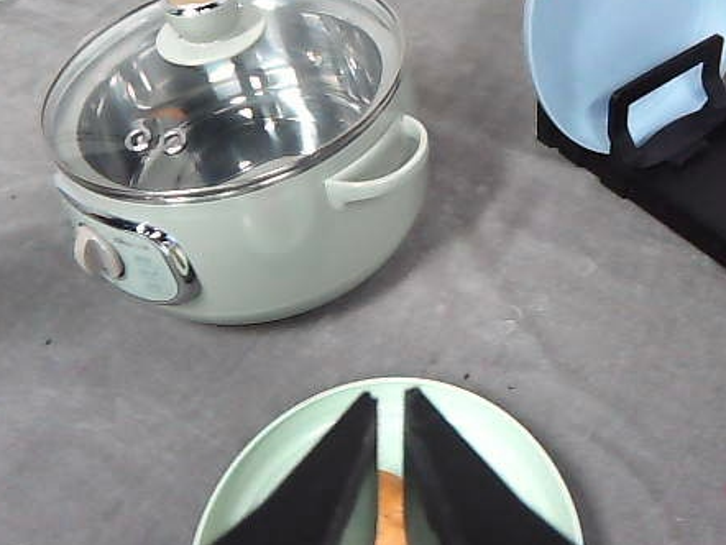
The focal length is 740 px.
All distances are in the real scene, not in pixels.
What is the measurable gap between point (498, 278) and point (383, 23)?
192 millimetres

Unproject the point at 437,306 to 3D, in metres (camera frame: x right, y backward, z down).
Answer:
(0.051, -0.506, 0.023)

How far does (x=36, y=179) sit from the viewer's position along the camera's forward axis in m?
0.67

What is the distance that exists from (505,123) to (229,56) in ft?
0.85

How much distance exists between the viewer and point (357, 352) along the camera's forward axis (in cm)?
49.4

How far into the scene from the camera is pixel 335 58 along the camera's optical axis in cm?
54.6

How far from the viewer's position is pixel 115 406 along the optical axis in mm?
499

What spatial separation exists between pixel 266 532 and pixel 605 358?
411 mm

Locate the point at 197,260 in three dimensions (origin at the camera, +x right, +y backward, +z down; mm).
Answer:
(-97, -443, -7)

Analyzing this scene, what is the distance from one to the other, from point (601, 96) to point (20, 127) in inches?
21.23

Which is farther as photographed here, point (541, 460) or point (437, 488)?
point (541, 460)

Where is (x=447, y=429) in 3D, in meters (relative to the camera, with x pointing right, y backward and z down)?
(0.012, -0.107, 0.022)

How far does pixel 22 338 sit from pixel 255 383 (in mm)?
187

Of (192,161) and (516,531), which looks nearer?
(516,531)

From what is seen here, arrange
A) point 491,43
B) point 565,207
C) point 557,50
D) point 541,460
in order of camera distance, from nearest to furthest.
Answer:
point 541,460 < point 557,50 < point 565,207 < point 491,43

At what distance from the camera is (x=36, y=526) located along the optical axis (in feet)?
1.49

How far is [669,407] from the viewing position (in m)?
0.43

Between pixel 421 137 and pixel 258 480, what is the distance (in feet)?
0.72

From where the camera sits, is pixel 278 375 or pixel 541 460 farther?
pixel 278 375

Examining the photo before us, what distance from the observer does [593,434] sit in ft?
1.41

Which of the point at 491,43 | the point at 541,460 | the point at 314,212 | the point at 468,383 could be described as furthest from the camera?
the point at 491,43

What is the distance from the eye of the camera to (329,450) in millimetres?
102

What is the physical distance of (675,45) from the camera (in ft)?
1.80
